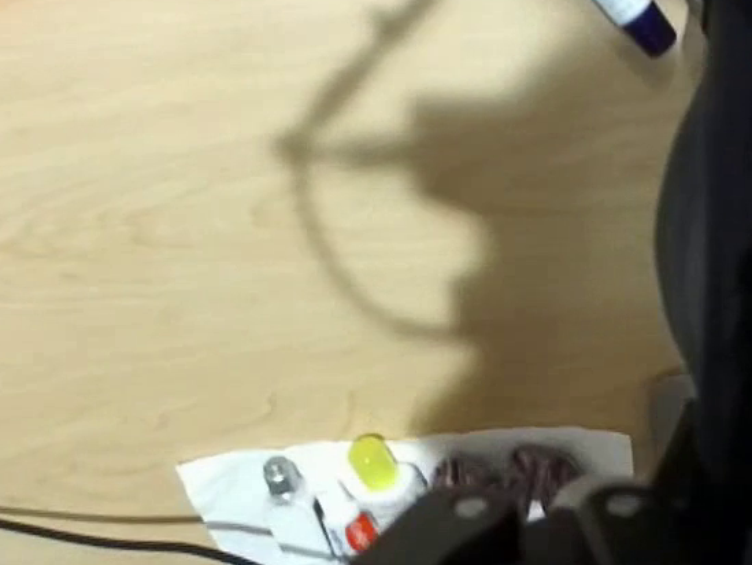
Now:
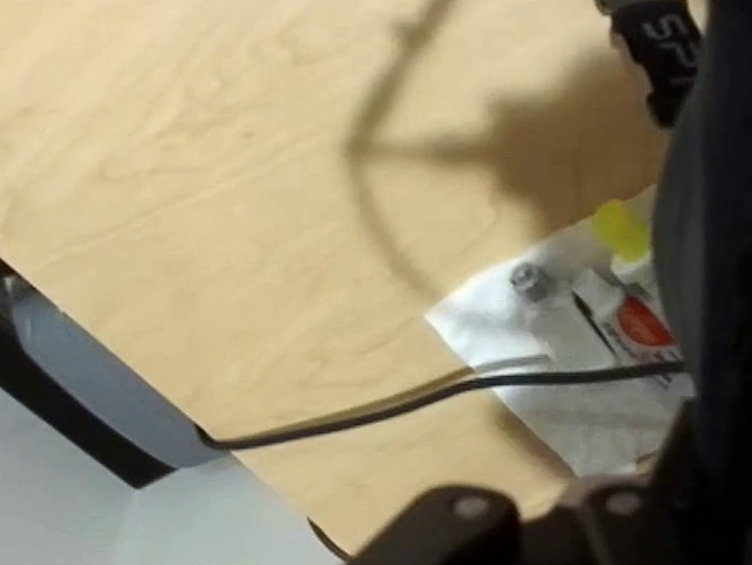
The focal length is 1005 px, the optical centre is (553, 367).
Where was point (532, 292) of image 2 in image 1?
[278, 485]
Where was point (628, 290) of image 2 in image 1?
[362, 510]
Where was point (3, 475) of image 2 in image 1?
out of view
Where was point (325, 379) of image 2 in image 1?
[66, 483]
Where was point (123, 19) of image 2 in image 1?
out of view
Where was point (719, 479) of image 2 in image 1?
on the gripper
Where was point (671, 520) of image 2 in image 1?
on the gripper
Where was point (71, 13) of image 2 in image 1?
out of view
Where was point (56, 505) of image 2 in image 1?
out of view
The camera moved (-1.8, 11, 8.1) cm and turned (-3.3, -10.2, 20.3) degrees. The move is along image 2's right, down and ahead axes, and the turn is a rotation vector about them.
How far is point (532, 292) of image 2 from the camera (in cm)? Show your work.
In image 1: (278, 485)
Lens distortion: small
Without the rotation = (278, 485) rotated by (3.3, 10.2, -20.3) degrees = (506, 479)
Disparity in y = 479 - 292 = 187 px
Pixels from centre = 479 - 367 = 112 px
Depth = (focal length * move down - pixels from centre * move ahead) / disparity = (1005 * 11 - 112 * 8.1) / 187 = (11055 - 907.2) / 187 = 10147.8 / 187 = 54.3 cm
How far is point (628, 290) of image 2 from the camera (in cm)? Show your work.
In image 1: (362, 510)
Lens distortion: small
Without the rotation = (362, 510) rotated by (3.3, 10.2, -20.3) degrees = (590, 476)
Disparity in y = 476 - 290 = 186 px
Pixels from centre = 476 - 367 = 109 px
Depth = (focal length * move down - pixels from centre * move ahead) / disparity = (1005 * 11 - 109 * 8.1) / 186 = (11055 - 882.9) / 186 = 10172.1 / 186 = 54.7 cm
